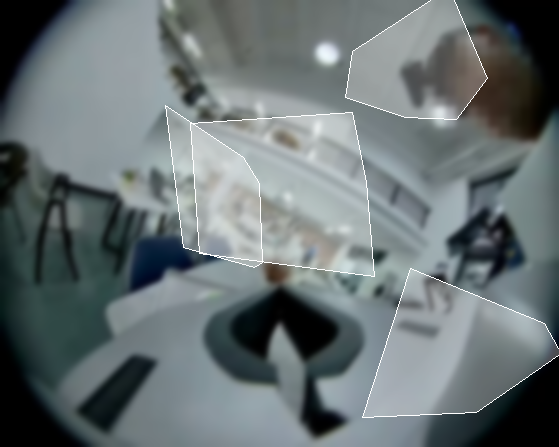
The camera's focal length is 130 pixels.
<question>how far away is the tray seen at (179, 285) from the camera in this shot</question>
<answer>0.39 meters</answer>
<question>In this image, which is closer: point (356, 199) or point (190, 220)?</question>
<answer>point (356, 199)</answer>
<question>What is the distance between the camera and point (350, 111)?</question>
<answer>2.82 meters</answer>
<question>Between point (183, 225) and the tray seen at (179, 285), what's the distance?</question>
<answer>1.60 meters</answer>
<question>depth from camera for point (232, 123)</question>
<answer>3.62 meters</answer>
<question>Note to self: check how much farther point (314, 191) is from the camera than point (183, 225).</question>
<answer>2.23 meters</answer>
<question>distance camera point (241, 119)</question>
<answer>3.54 meters</answer>
